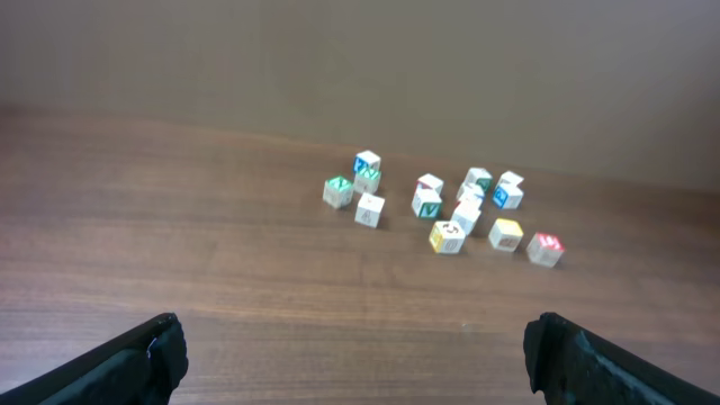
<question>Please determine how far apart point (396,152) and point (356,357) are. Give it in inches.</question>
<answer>Roughly 16.7 inches</answer>
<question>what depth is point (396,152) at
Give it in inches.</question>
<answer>Roughly 26.5 inches</answer>
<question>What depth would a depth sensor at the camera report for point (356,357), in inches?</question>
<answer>Roughly 12.8 inches</answer>
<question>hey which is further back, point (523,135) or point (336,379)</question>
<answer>Point (523,135)</answer>
